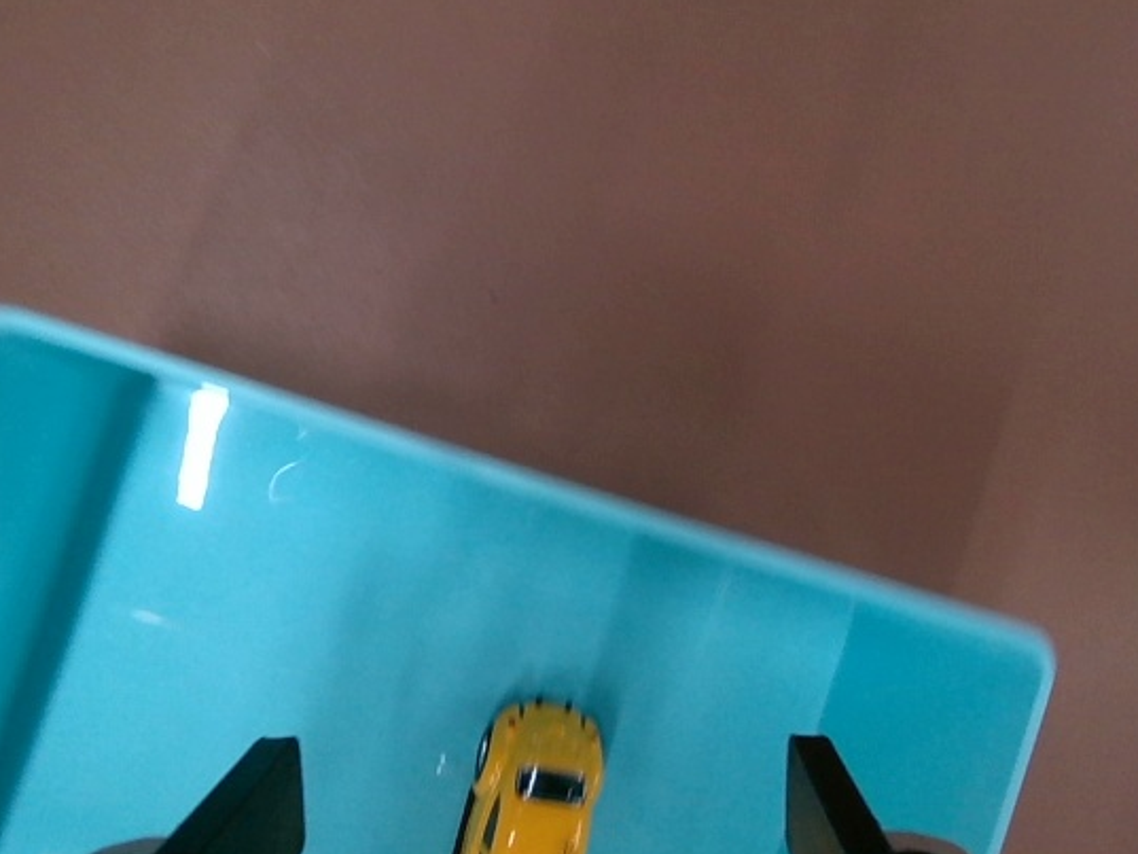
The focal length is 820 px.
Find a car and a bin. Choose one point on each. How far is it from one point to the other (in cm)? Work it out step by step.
Car: at (522, 825), depth ≈ 28.1 cm
Bin: at (41, 562), depth ≈ 25.7 cm
Offset in the image plane ≈ 17.7 cm
Depth offset = 28.1 − 25.7 = 2.4 cm
Straight-line distance = √(offset in the image plane² + depth offset²) = √(17.7² + 2.4²) = 17.9 cm
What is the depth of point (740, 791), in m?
0.339
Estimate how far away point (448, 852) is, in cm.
30.9
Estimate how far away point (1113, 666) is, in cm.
38.4
